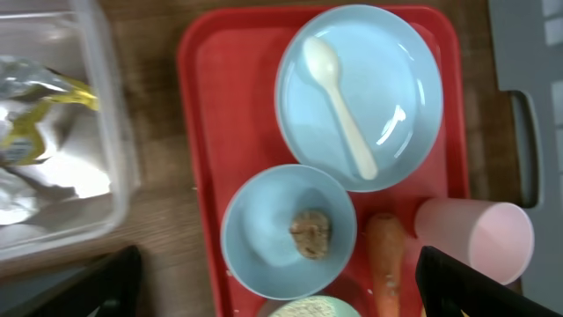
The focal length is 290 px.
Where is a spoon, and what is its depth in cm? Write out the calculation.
Location: (321, 58)
Edges: (311, 37), (375, 177)
Span in the image = sqrt((375 - 311)^2 + (177 - 37)^2) = 154 px
Physical span: about 15.6 cm
Distance from the camera = focal length * physical span / span in the image = 290 * 15.6 / 154 = 29.4 cm
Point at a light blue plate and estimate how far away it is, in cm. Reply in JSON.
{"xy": [390, 74], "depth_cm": 30.3}
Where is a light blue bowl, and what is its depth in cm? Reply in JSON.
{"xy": [290, 188], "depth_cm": 28.6}
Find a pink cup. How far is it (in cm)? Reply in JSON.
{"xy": [479, 230], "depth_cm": 24.5}
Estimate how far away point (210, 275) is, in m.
0.264
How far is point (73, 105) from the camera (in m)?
0.240
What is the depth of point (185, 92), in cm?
24.7
